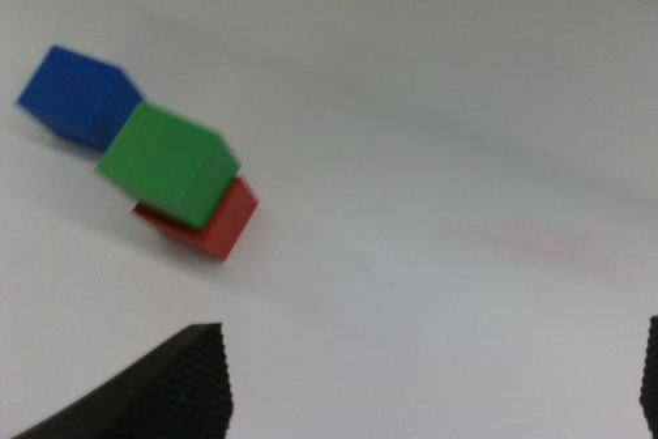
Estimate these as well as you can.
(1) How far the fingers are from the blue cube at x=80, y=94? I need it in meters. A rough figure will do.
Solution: 0.38
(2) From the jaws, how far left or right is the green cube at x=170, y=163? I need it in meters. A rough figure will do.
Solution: left: 0.15
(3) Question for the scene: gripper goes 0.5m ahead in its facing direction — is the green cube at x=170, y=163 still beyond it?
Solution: no
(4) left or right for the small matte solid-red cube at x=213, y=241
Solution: left
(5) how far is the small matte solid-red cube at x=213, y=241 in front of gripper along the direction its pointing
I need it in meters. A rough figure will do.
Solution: 0.25
